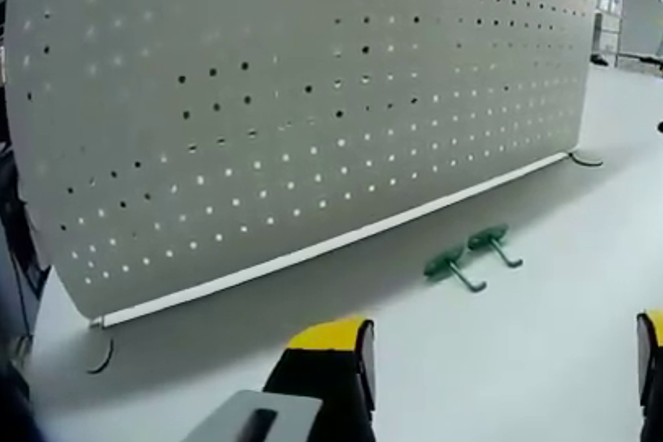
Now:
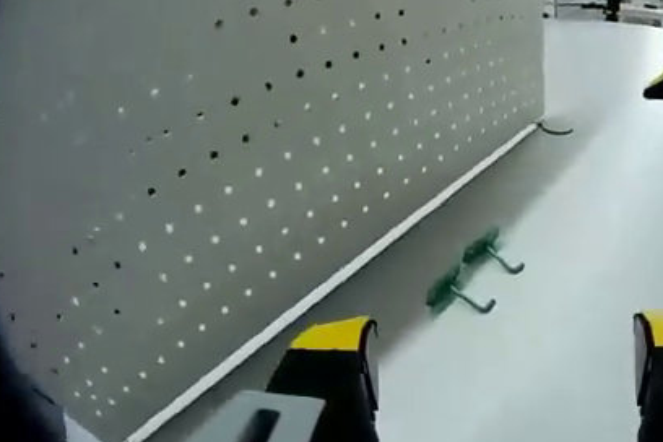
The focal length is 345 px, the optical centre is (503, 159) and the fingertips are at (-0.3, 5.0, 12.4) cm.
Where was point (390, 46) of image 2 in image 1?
[445, 47]
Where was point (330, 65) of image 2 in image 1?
[391, 50]
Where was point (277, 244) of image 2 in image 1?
[280, 195]
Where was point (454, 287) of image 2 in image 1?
[453, 265]
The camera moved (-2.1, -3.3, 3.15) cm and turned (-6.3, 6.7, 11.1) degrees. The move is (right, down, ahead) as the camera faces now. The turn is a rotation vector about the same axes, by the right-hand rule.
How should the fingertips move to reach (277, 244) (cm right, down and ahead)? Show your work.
Match in image 1: (280, 195)
Lens distortion: too large to triangulate
Depth ≈ 21.2 cm
Right of the camera ≈ -16.9 cm
Down from the camera ≈ 6.4 cm
From the fingertips = (right, down, depth) − fingertips = (-16.9, 6.4, 21.2) − (-0.3, 5.0, 12.4) = (-16.6, 1.4, 8.8) cm
Would closing now pinch that exact spot? no
